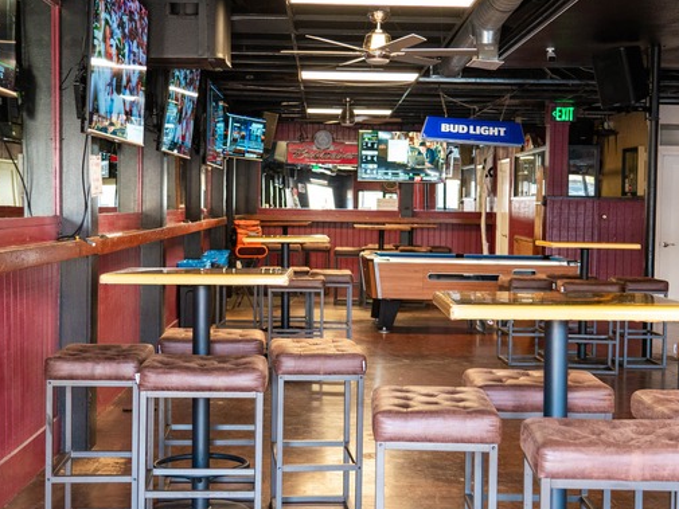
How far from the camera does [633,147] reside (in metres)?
13.5

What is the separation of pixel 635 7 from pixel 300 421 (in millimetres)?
3989

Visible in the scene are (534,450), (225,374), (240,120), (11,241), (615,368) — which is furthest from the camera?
(240,120)

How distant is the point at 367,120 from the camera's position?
14.5 m

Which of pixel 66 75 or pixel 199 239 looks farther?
pixel 199 239

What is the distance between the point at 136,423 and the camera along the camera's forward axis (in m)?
3.47

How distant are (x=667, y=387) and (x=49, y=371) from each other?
5.41 meters

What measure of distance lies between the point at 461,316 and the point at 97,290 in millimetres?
2589

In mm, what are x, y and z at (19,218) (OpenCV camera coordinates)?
(-1565, -178, 4317)

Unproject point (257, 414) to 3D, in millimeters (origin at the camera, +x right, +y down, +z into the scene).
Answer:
(-321, 625, 3474)

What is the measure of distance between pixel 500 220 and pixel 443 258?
6.05 meters

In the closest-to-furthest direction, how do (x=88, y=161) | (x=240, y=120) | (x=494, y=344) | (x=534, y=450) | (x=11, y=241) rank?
(x=534, y=450) < (x=11, y=241) < (x=88, y=161) < (x=494, y=344) < (x=240, y=120)

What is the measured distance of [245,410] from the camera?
6123 mm

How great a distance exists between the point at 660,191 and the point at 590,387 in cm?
898

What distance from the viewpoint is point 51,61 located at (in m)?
4.74

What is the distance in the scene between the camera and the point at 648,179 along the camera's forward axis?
8.32m

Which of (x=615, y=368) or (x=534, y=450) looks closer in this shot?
(x=534, y=450)

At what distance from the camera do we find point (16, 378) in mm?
4280

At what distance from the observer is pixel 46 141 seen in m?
4.75

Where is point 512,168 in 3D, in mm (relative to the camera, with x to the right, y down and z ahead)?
(2884, -1432, 14912)

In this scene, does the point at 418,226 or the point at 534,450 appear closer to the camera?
the point at 534,450

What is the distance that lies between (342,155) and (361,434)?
12.2 m

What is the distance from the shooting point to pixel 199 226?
8.99 m
